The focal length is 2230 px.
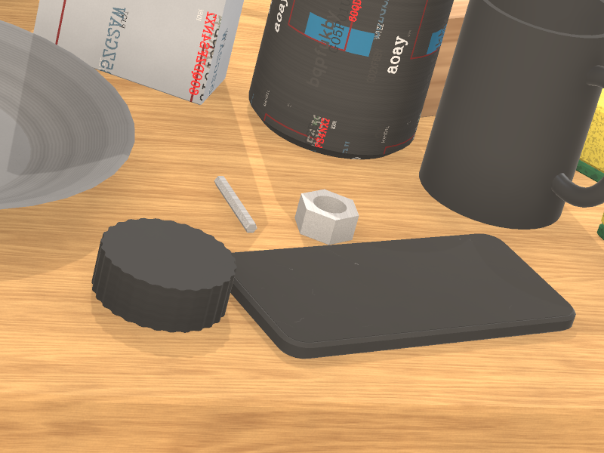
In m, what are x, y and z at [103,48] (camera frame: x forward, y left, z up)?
(1.138, 0.101, 0.091)

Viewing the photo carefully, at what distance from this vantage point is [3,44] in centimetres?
110.1

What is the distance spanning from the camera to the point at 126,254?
3.092ft

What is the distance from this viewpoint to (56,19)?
3.737 feet

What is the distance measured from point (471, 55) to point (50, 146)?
20.7 centimetres

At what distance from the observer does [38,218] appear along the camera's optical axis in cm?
99.5

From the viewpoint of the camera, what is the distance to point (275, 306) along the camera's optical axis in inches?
37.75

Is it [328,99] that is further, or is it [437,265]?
[328,99]

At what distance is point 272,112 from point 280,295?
174mm

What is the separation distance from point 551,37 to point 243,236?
17.4 cm

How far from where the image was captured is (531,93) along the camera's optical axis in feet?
3.482

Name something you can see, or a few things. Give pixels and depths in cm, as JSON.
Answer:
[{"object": "cap", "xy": [163, 275], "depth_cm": 93.4}]

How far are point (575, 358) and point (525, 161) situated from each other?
12.2cm

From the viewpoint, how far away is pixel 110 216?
3.322 feet

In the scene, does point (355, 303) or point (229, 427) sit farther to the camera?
point (355, 303)

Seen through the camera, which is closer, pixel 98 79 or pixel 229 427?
pixel 229 427

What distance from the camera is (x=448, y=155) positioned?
3.589 feet

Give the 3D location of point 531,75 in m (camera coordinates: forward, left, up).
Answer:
(1.057, -0.109, 0.072)
